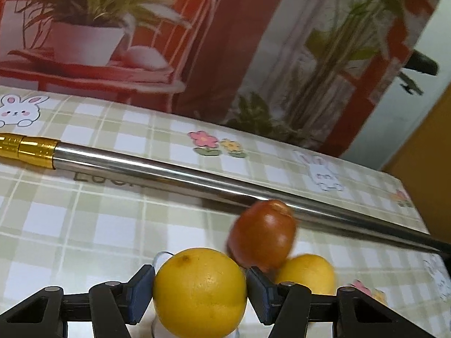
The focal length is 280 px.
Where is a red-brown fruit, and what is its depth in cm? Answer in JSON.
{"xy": [261, 237], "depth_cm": 22.0}
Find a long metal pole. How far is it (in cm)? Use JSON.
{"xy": [204, 182], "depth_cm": 26.5}
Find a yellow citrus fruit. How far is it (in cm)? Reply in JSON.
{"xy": [201, 294], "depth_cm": 11.8}
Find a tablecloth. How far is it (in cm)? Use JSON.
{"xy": [20, 215], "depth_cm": 20.2}
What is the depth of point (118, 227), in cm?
23.0
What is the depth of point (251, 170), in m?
0.34
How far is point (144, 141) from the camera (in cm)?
31.4
